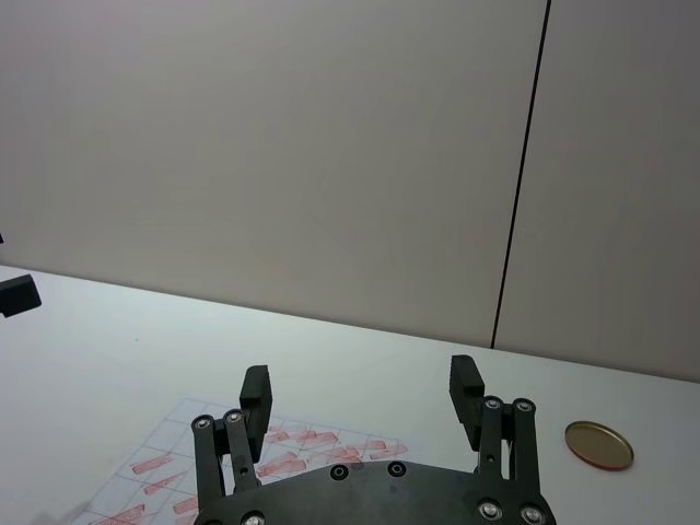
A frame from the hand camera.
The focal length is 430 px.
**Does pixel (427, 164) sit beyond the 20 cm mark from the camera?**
Yes

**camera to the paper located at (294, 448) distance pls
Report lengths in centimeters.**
45.7 cm

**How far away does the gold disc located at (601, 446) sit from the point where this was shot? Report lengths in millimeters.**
464 mm

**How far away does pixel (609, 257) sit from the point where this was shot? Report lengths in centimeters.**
53.5 cm

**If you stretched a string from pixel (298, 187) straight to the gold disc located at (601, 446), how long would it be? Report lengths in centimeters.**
48.6 cm

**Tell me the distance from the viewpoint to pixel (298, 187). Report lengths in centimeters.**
61.3 cm

